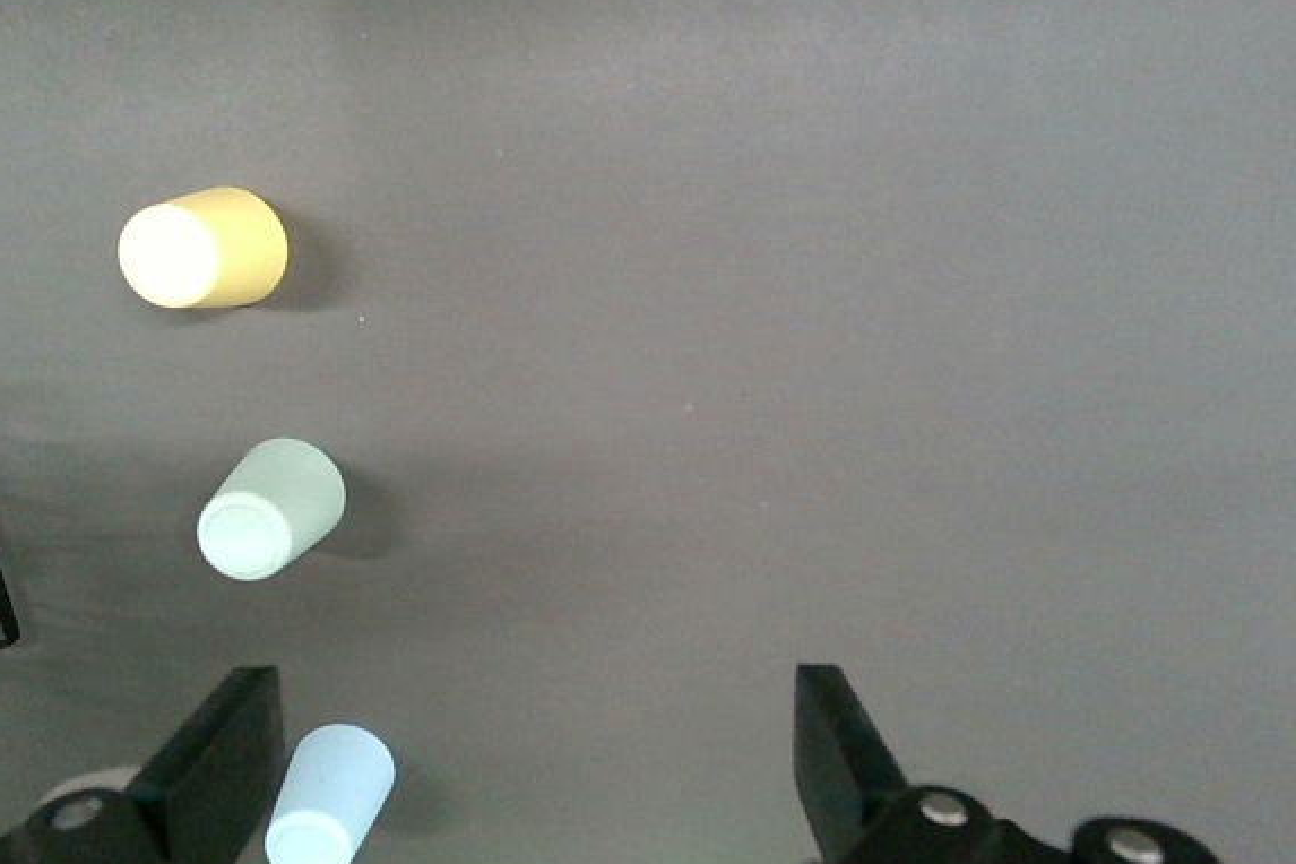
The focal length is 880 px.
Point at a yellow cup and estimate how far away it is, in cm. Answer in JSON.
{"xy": [202, 249], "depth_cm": 47.9}
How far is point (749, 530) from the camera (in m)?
0.603
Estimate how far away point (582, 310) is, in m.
0.569
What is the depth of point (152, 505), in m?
0.601
